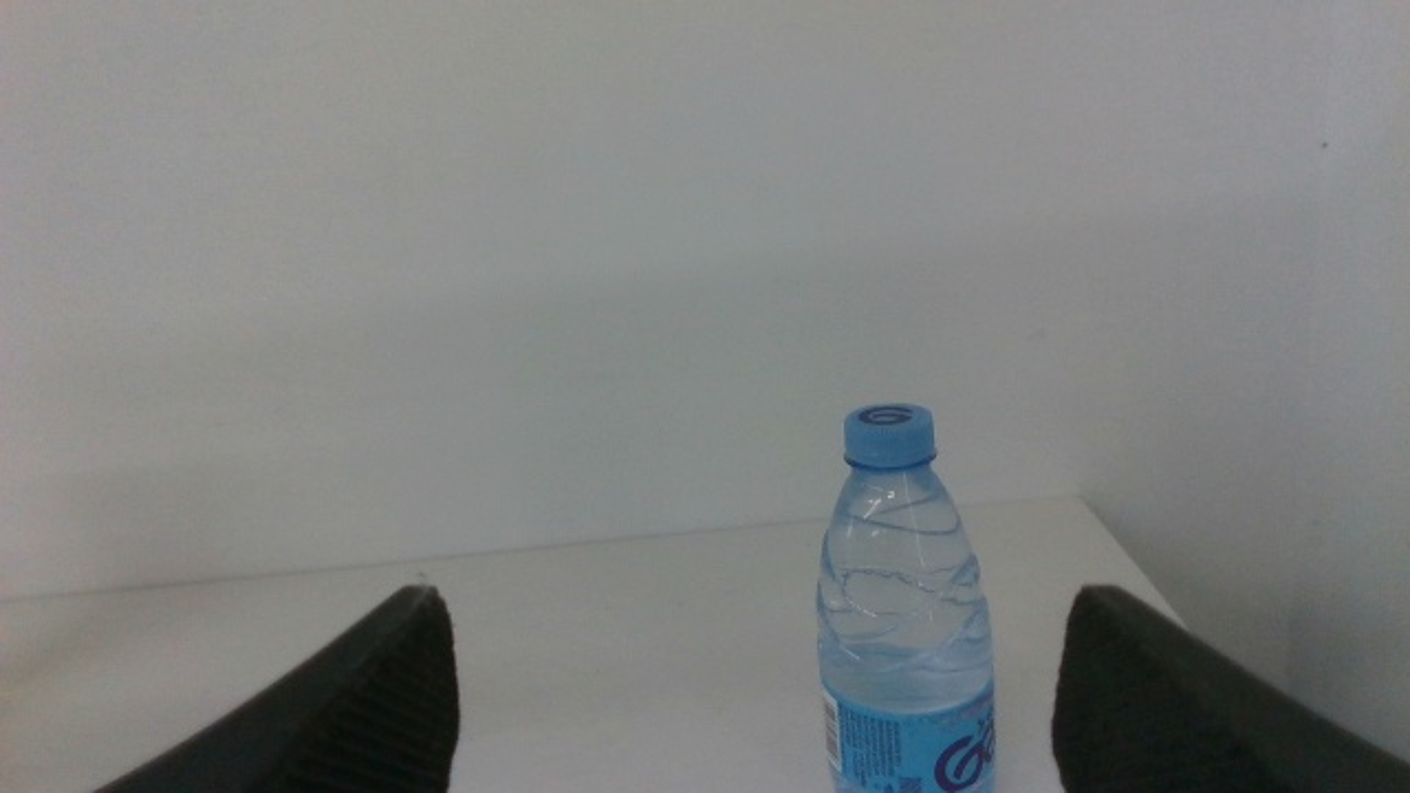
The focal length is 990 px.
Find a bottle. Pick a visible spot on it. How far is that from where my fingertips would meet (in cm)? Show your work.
Where the fingertips would meet: pixel (751, 669), depth ≈ 11.9 cm
Bottle: pixel (904, 606), depth ≈ 35.1 cm
Forward = object depth − fingertip depth = 35.1 − 11.9 = 23.2 cm
Right of the fingertips ≈ 6.8 cm
Down from the fingertips ≈ 4.0 cm
Straight-line distance = √(forward² + right² + down²) = √(23.2² + 6.8² + 4.0²) = 24.5 cm
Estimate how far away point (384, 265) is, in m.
0.62
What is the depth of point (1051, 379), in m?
0.63
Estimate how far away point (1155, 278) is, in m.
0.61
